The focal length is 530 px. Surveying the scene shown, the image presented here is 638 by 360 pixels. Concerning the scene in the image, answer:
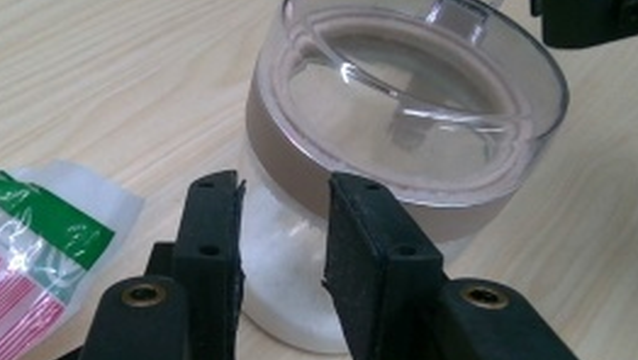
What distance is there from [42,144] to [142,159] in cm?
4.5

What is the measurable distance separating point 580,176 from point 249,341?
8.01 inches

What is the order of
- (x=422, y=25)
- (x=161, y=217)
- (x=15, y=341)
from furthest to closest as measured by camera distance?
1. (x=161, y=217)
2. (x=422, y=25)
3. (x=15, y=341)

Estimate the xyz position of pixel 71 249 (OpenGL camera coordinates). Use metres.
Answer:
(-0.064, -0.018, -0.128)

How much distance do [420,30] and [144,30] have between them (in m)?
0.190

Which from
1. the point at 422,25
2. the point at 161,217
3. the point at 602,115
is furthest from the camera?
the point at 602,115

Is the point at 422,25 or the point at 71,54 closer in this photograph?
the point at 422,25

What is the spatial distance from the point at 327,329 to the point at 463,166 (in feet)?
0.254

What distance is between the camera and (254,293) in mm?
179

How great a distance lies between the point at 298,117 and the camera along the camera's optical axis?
0.370 feet

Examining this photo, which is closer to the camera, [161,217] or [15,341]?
[15,341]

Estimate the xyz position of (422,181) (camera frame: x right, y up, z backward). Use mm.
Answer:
(23, 0, -123)

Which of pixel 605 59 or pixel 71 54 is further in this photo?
pixel 605 59

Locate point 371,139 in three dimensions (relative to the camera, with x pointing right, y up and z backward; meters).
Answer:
(0.010, 0.008, -0.110)

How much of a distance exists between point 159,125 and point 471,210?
0.163 metres

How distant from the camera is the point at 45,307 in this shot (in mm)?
121

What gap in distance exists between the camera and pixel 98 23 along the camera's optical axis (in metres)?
0.288

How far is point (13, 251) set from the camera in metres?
0.127

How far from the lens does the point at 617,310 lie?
24.3cm

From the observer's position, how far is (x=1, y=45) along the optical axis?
0.258m

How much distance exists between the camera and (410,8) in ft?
0.536

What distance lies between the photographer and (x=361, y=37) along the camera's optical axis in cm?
14.3

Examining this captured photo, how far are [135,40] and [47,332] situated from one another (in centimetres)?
20.6
